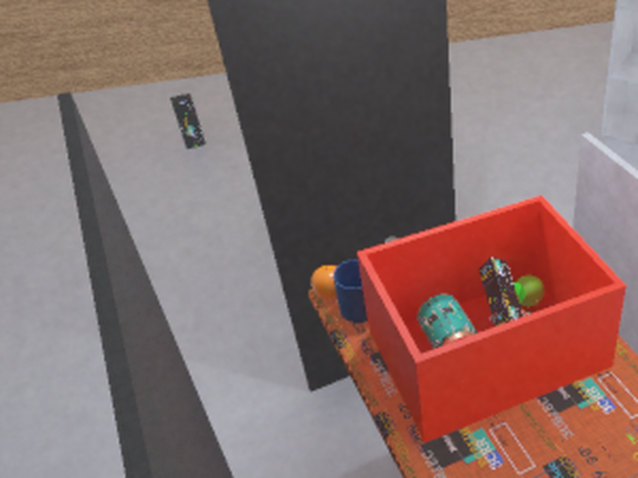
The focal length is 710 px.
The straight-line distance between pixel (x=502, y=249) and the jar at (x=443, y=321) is 0.2 m.
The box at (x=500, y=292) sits 1.3 m from the camera.
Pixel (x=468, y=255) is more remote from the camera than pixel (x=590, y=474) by 0.3 m.
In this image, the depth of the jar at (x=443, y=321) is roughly 1.4 m.
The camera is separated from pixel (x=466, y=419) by 1.3 m.
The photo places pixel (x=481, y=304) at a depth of 1.5 m.
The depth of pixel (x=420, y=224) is 2.1 m.
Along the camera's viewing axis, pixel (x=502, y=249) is 1.4 m out.
